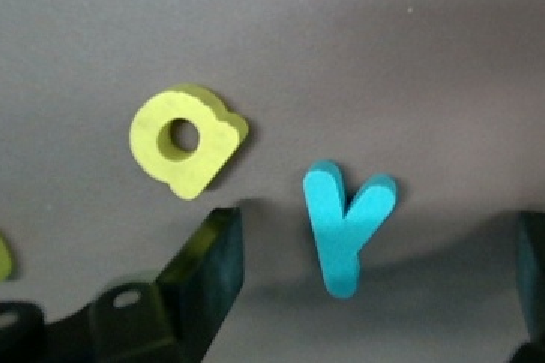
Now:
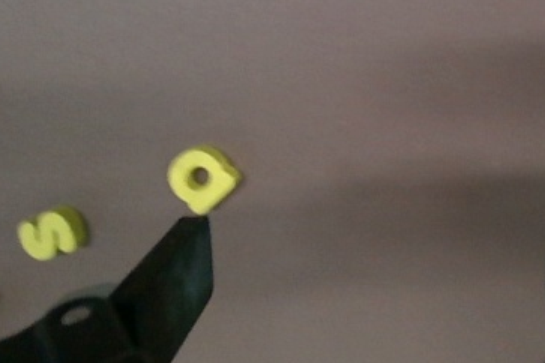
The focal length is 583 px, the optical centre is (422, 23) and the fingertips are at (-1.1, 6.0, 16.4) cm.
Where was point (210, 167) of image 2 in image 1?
[198, 117]
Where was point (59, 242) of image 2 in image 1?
out of view
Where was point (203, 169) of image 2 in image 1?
[186, 122]
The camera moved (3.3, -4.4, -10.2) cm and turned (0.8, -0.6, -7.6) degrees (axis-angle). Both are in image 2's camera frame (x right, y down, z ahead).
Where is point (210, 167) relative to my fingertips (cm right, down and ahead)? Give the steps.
Same point in image 1: (198, 117)
Lens distortion: small
With the camera's turn undone = (198, 117) rotated by (-0.8, 0.6, 7.6) degrees = (194, 95)
Disparity in y = 95 - 167 = -72 px
Pixels from centre = 95 - 23 = 72 px
Depth = (focal length · move down - pixels from centre · move ahead) / disparity = (583 · (-4.4) - 72 · (-10.2)) / (-72) = (-2565.2 - (-734.4)) / (-72) = -1830.8 / (-72) = 25.4 cm
Right of the camera = (x - centre x) · depth / focal length = (210 - 422) · 25.4 / 583 = -9.2 cm
Down from the camera = (y - centre y) · depth / focal length = (167 - 23) · 25.4 / 583 = 6.3 cm
From the fingertips = (right, down, depth) - fingertips = (-9.2, 6.3, 25.4) - (-1.1, 6.0, 16.4) = (-8.1, 0.3, 9.0) cm
Is that point where the fingertips would close? no
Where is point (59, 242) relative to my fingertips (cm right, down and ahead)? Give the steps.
Same point in image 1: out of view, so can't triangulate
Depth by eye ≈ 25.5 cm
Right of the camera ≈ -16.1 cm
Down from the camera ≈ 9.7 cm
From the fingertips = (right, down, depth) - fingertips = (-16.1, 9.7, 25.5) - (-1.1, 6.0, 16.4) = (-15.0, 3.7, 9.1) cm
Is that point where the fingertips would close? no
